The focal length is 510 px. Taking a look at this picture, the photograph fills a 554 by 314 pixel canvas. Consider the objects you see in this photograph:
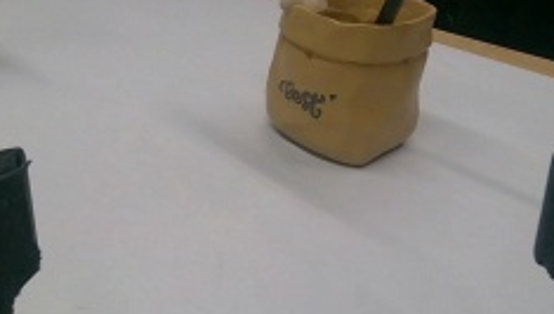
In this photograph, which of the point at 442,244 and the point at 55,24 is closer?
the point at 442,244

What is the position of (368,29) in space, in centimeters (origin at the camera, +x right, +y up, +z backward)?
(4.1, 5.8, -23.4)

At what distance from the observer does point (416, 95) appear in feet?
0.907

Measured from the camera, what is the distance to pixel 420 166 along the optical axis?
281mm

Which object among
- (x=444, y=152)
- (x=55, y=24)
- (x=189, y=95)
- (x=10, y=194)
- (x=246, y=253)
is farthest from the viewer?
(x=55, y=24)

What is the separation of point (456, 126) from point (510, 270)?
125 millimetres

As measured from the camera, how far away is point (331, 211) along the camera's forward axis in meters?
0.243

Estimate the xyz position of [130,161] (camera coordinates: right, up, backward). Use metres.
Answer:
(-0.078, -0.002, -0.270)

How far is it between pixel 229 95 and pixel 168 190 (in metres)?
0.114

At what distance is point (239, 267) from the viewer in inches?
8.15

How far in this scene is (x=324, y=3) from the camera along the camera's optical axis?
0.261 m

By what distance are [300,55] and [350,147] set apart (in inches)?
2.10

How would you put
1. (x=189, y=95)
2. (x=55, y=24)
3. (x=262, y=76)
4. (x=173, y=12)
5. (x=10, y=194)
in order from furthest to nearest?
(x=173, y=12)
(x=55, y=24)
(x=262, y=76)
(x=189, y=95)
(x=10, y=194)

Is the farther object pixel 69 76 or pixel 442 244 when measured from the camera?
pixel 69 76

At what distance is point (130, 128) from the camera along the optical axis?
0.300 metres

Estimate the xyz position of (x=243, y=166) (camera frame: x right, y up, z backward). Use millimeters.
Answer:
(-18, -5, -272)

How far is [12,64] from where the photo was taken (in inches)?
14.81

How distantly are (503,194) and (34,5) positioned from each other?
0.473 metres

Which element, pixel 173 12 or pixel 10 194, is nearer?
pixel 10 194

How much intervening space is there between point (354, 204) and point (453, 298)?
0.064 meters

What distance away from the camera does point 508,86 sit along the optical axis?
0.382 meters

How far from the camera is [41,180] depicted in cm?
25.0

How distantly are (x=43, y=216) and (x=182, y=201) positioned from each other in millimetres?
63
